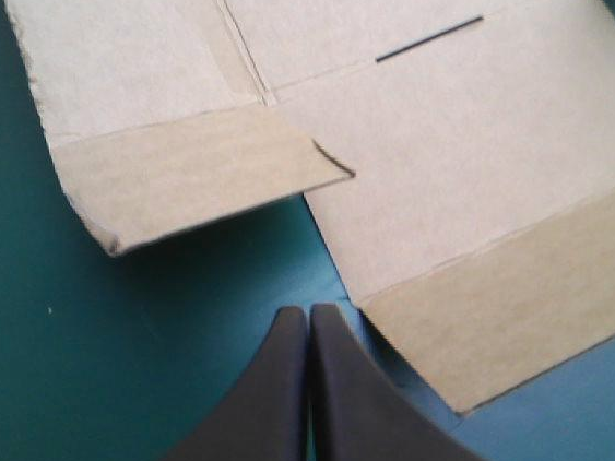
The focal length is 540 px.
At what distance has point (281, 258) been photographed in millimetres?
232

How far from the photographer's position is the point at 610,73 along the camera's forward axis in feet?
0.855

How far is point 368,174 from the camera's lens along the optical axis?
243 mm

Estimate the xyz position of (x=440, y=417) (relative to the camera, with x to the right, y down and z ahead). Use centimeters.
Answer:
(5.3, 7.5, 22.1)

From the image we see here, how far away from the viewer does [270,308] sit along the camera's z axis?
0.746ft

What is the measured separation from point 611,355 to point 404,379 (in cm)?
8.7

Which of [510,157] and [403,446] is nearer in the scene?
[403,446]

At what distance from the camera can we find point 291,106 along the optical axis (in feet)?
0.814

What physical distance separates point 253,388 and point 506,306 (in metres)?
0.174

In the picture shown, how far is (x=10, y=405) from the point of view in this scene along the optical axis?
0.214m

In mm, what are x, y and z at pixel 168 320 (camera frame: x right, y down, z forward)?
(-57, 37, 224)

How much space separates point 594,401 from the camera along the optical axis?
22.7 centimetres

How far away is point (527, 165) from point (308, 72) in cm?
10.9

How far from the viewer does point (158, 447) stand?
0.212m

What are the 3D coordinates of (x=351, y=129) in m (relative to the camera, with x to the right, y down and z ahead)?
(0.020, -0.047, 0.247)

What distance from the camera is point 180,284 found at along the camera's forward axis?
22.8cm

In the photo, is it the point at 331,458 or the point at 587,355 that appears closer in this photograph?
the point at 331,458

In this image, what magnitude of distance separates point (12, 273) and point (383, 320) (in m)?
0.155

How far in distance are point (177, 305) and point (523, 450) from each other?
15.0cm

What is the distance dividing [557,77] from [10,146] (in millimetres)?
254

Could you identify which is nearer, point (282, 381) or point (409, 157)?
point (282, 381)
